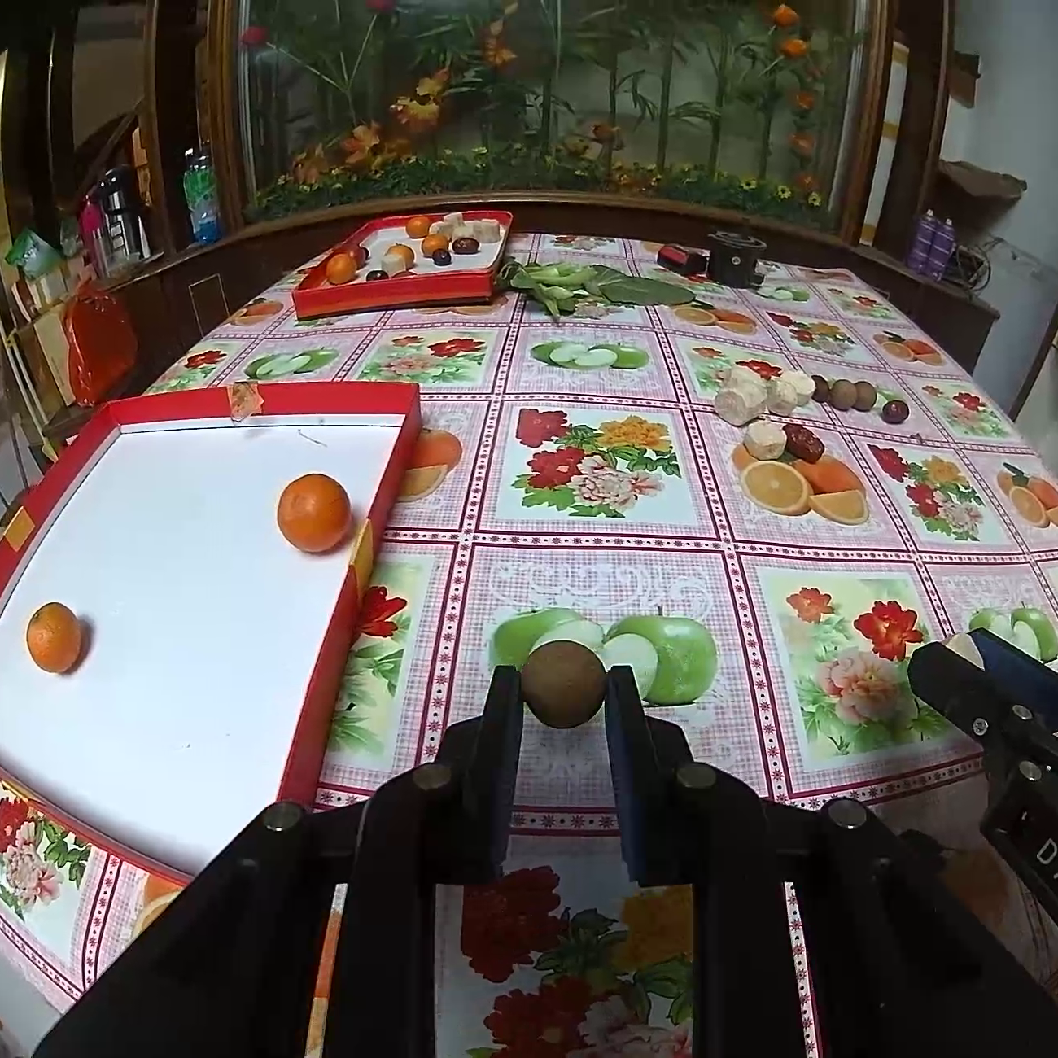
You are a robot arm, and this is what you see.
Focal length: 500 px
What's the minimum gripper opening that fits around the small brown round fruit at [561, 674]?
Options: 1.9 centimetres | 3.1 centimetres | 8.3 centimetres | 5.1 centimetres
1.9 centimetres

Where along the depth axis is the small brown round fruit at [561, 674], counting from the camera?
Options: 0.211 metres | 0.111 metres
0.111 metres

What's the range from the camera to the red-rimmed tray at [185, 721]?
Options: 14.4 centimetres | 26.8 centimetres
14.4 centimetres

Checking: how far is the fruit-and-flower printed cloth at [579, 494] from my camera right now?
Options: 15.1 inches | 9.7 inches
9.7 inches

